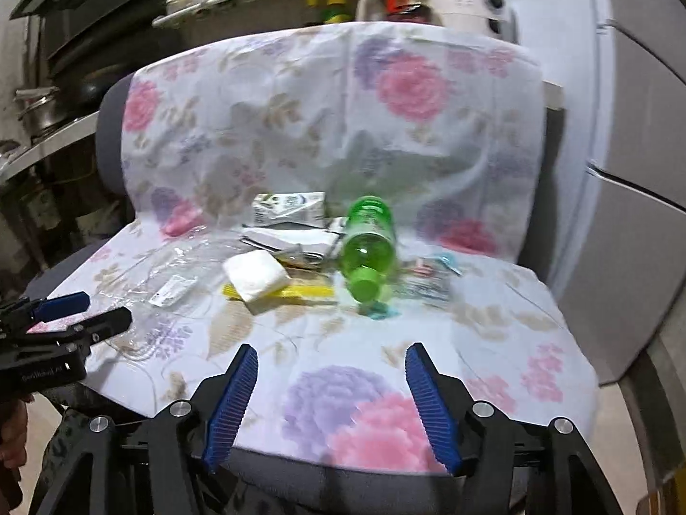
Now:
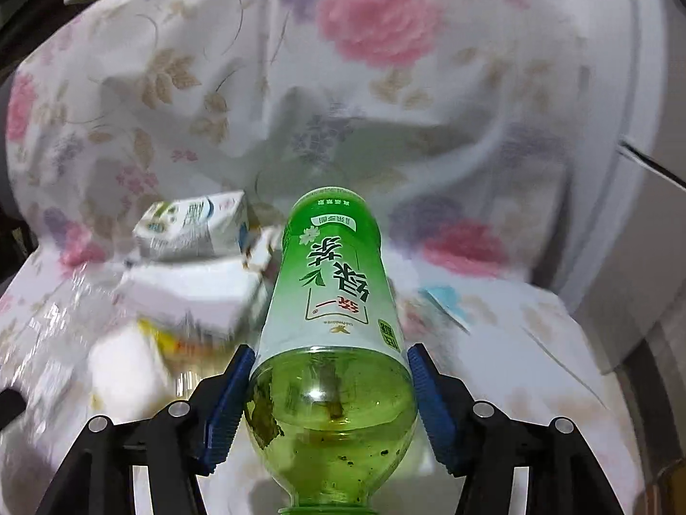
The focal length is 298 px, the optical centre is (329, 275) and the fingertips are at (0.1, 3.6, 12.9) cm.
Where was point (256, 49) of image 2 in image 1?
[339, 103]
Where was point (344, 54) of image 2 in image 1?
[392, 111]
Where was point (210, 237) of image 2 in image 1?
[306, 212]
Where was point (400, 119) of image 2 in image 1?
[423, 152]
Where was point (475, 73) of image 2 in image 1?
[469, 123]
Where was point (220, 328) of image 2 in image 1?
[317, 255]
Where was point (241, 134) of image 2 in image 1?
[328, 154]
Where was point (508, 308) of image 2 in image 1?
[491, 269]
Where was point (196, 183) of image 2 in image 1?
[292, 183]
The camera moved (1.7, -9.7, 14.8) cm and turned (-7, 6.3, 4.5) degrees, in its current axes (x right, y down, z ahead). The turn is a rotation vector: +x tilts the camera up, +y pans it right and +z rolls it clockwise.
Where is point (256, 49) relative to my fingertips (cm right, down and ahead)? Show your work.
Same point in image 1: (339, 103)
Lens distortion: too large to triangulate
Depth by eye ≈ 19.4 cm
Right of the camera ≈ -6.2 cm
Down from the camera ≈ -19.3 cm
Offset = (right, down, depth) - fingertips = (-6.2, -19.3, 19.4) - (0.1, 3.6, 12.9) = (-6.3, -22.9, 6.5) cm
Between the fingers? no
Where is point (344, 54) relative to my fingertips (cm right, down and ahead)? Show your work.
Same point in image 1: (392, 111)
Lens distortion: too large to triangulate
Depth by eye ≈ 19.7 cm
Right of the camera ≈ 1.3 cm
Down from the camera ≈ -18.3 cm
Offset = (right, down, depth) - fingertips = (1.3, -18.3, 19.7) - (0.1, 3.6, 12.9) = (1.2, -21.9, 6.8) cm
Between the fingers? no
